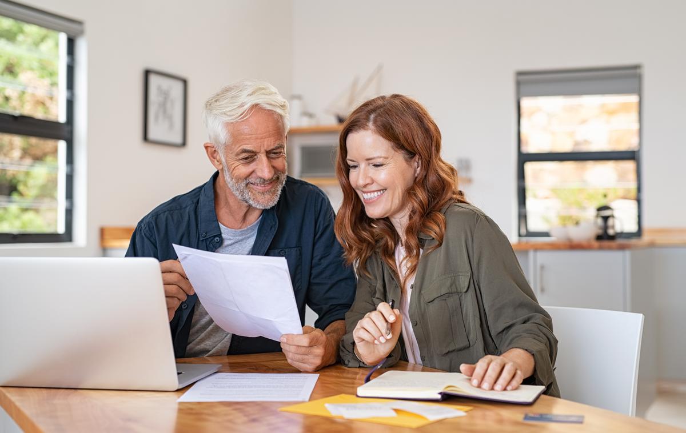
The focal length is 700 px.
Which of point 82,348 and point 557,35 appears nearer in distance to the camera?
point 82,348

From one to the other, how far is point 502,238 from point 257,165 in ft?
2.14

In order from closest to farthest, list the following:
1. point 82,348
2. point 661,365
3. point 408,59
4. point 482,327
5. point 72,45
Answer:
point 82,348, point 482,327, point 72,45, point 661,365, point 408,59

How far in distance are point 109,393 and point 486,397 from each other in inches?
26.0

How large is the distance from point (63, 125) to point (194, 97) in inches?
41.1

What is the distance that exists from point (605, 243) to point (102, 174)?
2721mm

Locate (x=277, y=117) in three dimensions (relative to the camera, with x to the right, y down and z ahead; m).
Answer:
(-0.17, -0.26, 1.83)

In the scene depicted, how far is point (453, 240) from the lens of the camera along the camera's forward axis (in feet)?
5.32

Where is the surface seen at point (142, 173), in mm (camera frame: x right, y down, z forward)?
(-1173, -253, 4094)

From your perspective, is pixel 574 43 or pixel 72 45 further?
pixel 574 43

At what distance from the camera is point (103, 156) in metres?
3.83

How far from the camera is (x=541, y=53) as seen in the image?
522 cm

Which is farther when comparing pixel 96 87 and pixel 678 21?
pixel 678 21

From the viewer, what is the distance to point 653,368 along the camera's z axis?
4152 millimetres

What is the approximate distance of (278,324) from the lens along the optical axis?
138 centimetres

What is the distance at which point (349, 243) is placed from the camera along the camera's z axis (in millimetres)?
1781

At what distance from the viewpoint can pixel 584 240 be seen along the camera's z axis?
407 cm

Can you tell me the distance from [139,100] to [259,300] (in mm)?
3044

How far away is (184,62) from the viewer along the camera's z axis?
176 inches

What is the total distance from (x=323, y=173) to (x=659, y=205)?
2.47 m

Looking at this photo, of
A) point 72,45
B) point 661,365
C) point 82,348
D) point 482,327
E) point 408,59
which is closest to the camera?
point 82,348

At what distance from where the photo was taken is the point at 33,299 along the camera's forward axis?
1.20 m

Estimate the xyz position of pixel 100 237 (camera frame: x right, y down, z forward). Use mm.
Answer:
(-1314, 116, 3785)
